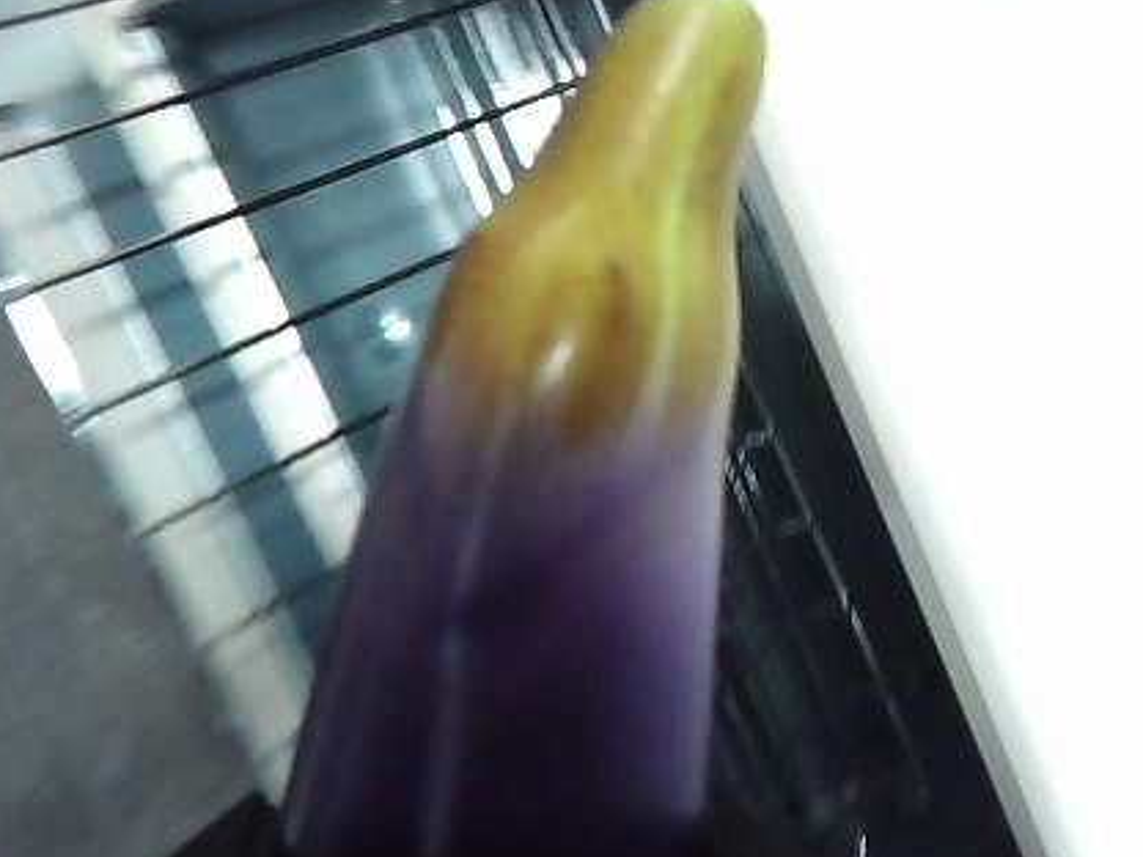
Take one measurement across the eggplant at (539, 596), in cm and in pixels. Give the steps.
Actual size ≈ 2.9 cm
Edges: (344, 585), (717, 606)
Apparent size = √((717 − 344)² + (606 − 585)²) = 374 px
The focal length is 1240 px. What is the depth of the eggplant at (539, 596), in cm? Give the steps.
Distance = focal length × actual size / apparent size = 1240 × 2.9 / 374 = 9.6 cm
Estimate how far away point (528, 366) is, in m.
0.091
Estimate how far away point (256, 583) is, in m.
0.312
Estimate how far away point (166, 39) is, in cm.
27.6
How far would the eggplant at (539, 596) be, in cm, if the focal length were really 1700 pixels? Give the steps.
Distance = focal length × actual size / apparent size = 1700 × 2.9 / 374 = 13.2 cm
